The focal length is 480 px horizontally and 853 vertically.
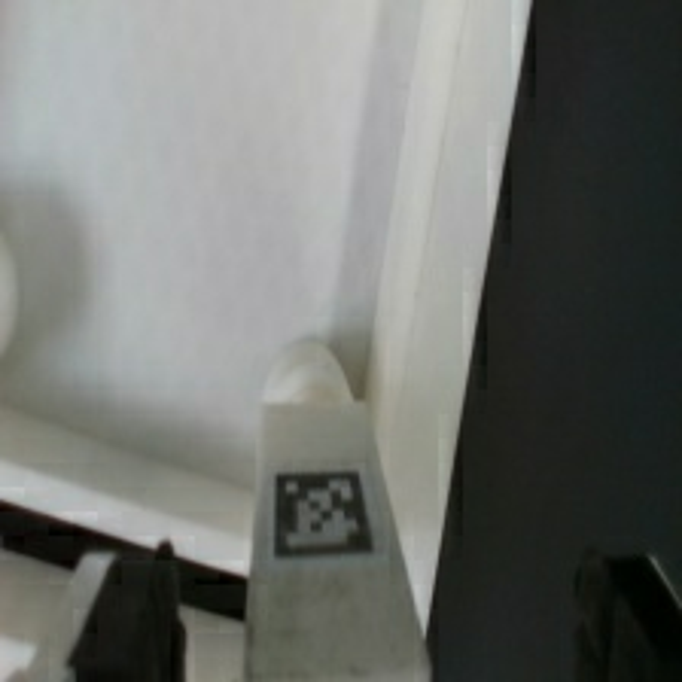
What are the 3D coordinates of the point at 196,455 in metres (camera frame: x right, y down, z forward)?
(-0.053, 0.024, 0.170)

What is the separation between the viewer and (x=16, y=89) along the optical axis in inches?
5.98

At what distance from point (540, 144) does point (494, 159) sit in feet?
0.140

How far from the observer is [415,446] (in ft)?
0.504

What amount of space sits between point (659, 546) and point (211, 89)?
205 mm

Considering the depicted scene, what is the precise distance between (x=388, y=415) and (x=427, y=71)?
2.43 inches

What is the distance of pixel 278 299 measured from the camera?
16.9cm

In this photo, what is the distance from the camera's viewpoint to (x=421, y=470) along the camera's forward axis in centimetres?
15.5

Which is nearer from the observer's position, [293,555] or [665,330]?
[293,555]

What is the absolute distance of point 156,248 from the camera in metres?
0.162

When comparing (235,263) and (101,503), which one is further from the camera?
(235,263)

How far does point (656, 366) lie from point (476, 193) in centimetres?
10.2

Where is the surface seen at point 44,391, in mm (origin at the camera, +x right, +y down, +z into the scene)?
(-101, 10, 161)

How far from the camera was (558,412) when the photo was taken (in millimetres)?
190

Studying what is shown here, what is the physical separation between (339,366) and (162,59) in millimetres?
82

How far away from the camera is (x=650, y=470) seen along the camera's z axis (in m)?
0.199

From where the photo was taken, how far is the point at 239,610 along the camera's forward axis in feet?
0.584

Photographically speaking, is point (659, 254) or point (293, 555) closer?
point (293, 555)

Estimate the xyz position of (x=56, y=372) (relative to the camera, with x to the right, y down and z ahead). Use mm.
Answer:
(-97, 7, 161)

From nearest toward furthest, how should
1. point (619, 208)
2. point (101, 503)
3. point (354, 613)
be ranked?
point (354, 613)
point (101, 503)
point (619, 208)

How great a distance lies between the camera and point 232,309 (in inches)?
6.59

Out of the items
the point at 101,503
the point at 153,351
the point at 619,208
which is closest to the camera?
the point at 101,503
